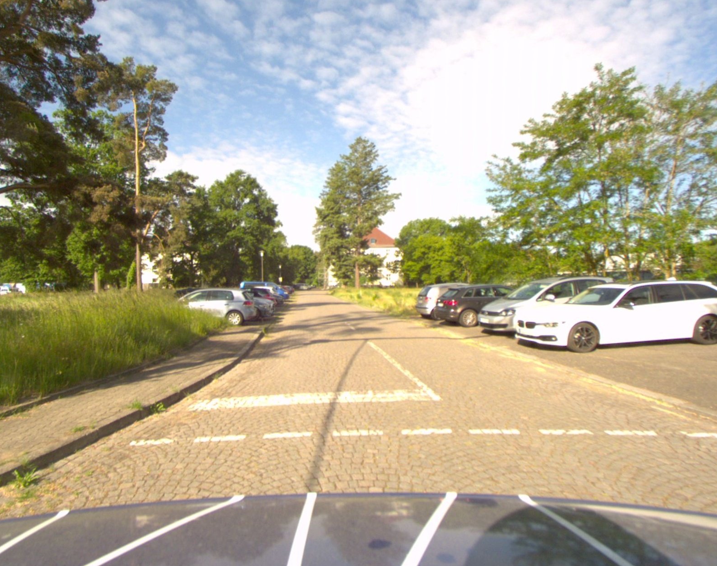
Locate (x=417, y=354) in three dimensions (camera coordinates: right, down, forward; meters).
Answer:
(1.31, 1.69, 9.92)

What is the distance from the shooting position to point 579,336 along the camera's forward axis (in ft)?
30.2

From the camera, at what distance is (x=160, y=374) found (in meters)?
7.34

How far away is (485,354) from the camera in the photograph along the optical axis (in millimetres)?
10506

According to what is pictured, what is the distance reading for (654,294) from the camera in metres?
9.88

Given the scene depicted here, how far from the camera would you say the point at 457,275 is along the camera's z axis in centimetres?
7351

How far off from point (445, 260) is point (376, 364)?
70.3 m

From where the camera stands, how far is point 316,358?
9442mm

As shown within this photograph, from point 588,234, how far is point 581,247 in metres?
3.81

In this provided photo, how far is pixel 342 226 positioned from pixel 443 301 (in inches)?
2592

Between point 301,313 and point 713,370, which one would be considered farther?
point 301,313

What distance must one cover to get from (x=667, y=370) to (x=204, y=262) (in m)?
76.1

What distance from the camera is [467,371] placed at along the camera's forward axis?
8.17 metres

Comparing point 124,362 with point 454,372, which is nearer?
point 124,362

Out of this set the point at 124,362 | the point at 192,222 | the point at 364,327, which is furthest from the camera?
the point at 192,222

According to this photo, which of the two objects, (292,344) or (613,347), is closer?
(613,347)

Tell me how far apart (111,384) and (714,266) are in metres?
24.8

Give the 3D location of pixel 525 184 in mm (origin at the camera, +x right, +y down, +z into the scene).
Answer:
(7416, -4477, 19987)

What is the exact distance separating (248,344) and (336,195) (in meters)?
68.8

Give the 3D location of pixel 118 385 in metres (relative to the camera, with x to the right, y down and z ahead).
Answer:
(-3.94, 1.68, 6.30)

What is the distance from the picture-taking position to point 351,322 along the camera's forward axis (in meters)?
17.9

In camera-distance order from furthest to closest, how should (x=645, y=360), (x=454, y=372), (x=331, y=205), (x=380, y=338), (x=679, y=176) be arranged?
(x=331, y=205) > (x=679, y=176) > (x=380, y=338) > (x=645, y=360) > (x=454, y=372)

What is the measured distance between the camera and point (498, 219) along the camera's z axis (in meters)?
22.3
